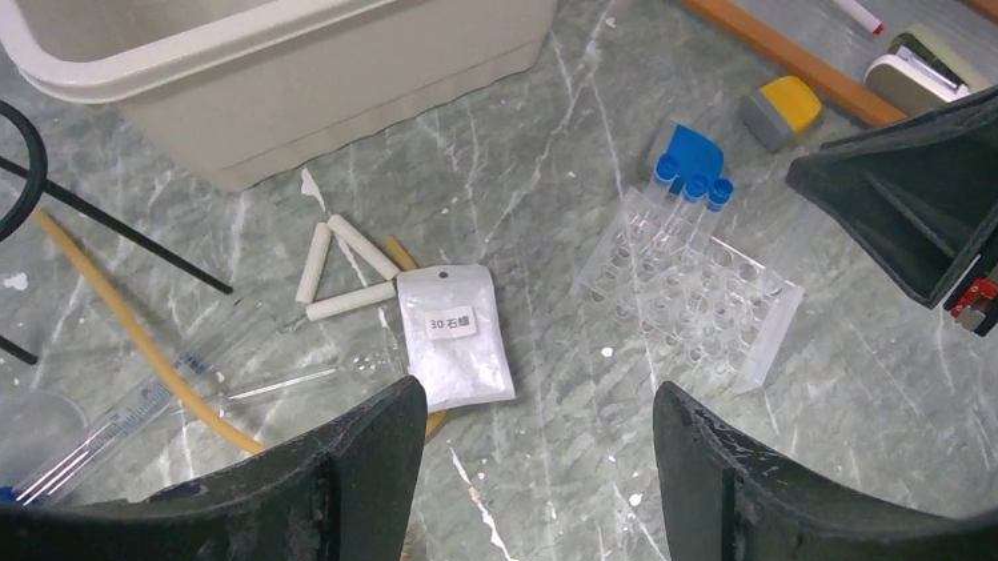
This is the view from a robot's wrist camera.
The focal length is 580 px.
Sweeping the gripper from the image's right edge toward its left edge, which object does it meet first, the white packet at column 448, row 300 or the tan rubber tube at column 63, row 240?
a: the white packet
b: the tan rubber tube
a
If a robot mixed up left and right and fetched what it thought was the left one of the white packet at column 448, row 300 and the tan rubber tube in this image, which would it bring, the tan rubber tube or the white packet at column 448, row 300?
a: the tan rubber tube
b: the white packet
b
